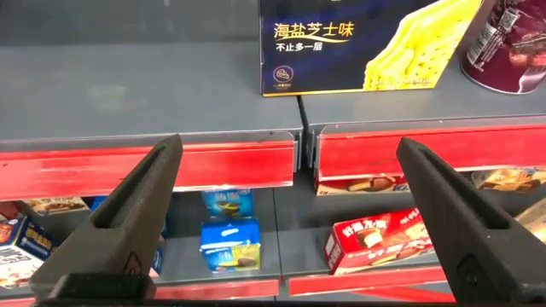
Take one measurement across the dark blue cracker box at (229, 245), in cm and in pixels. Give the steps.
Physical size ≈ 9.4 cm
Endpoints: (200, 248), (259, 243)
Size in the image = √((259 - 200)² + (248 - 243)²) = 59 px
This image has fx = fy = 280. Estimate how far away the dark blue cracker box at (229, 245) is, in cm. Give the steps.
Distance from the camera = focal length × physical size / size in the image = 280 × 9.4 / 59 = 44.6 cm
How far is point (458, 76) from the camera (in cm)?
26.8
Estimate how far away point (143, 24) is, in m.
0.318
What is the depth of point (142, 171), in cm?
9.6
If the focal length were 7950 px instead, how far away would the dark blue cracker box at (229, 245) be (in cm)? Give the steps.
Distance from the camera = focal length × physical size / size in the image = 7950 × 9.4 / 59 = 1266.6 cm
